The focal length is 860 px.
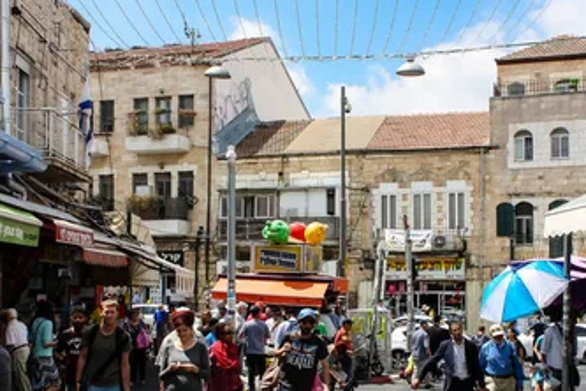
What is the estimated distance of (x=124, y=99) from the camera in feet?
139

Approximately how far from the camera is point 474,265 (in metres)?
37.8

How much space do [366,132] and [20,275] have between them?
2775 cm

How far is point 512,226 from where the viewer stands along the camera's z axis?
121 ft

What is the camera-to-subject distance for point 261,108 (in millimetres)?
46133

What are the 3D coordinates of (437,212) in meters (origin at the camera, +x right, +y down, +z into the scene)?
(6.50, 0.75, 38.58)

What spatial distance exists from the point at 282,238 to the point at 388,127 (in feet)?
62.6

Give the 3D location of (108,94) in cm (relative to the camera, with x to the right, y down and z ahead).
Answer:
(-886, -484, 4246)

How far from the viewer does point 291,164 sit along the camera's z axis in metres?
40.3

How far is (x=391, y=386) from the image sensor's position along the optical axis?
1924cm

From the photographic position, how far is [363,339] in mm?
20898

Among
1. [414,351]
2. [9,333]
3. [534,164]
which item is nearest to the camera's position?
[9,333]

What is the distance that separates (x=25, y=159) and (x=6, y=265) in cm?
193

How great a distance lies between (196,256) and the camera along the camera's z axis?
40674 mm

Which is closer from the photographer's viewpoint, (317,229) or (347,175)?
(317,229)

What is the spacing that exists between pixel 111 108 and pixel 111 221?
65.0 ft

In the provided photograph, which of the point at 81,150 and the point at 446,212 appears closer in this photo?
the point at 81,150

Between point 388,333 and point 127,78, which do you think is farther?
point 127,78

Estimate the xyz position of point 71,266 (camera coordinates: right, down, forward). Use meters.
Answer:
(-5.04, 1.63, 19.88)

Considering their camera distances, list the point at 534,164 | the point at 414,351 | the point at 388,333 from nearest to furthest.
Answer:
the point at 414,351 → the point at 388,333 → the point at 534,164

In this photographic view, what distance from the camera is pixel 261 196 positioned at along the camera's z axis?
40.8 meters

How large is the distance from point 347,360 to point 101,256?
4.94m

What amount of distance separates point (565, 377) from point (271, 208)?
3008 cm
